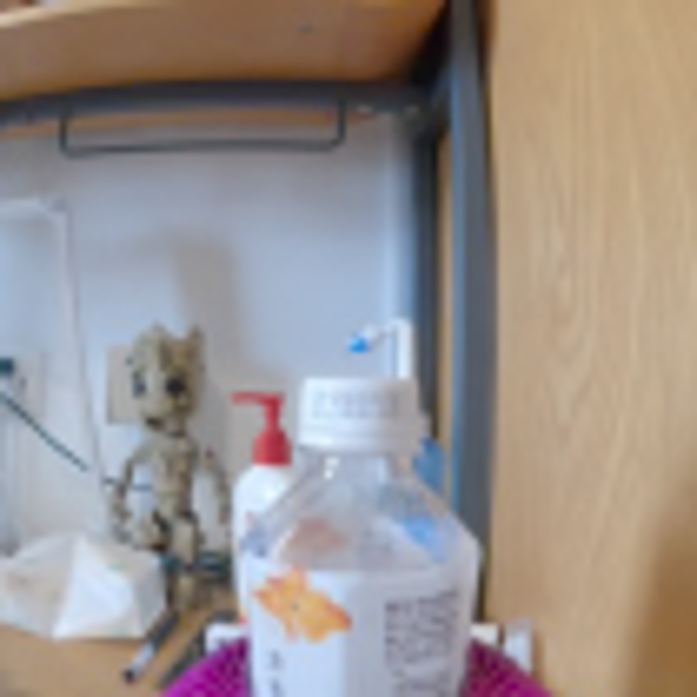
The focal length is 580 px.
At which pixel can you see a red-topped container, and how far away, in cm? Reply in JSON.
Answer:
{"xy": [262, 474], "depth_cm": 41.8}

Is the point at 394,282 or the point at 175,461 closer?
the point at 175,461

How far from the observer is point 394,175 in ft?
2.207

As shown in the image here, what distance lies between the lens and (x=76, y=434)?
2.033 ft

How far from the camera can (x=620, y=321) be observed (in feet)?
0.930

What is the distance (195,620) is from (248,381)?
278 millimetres

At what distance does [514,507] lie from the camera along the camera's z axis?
1.348 ft

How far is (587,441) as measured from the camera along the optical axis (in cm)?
31.3

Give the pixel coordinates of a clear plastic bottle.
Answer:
(368, 647)

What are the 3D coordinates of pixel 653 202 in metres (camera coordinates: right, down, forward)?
(0.149, -0.075, 0.250)

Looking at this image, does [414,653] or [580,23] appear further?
[580,23]

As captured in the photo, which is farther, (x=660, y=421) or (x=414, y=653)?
(x=660, y=421)

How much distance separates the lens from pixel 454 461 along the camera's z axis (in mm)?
469

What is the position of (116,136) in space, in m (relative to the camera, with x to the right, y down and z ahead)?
(-0.276, -0.260, 0.624)

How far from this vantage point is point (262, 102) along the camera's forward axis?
0.561m

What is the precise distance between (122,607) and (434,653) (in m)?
0.374

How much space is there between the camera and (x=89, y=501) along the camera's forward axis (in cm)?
61.5

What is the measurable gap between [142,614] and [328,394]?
0.383m

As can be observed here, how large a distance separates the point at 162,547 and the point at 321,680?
49.8cm

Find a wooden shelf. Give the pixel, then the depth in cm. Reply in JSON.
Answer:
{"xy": [136, 29], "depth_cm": 44.1}
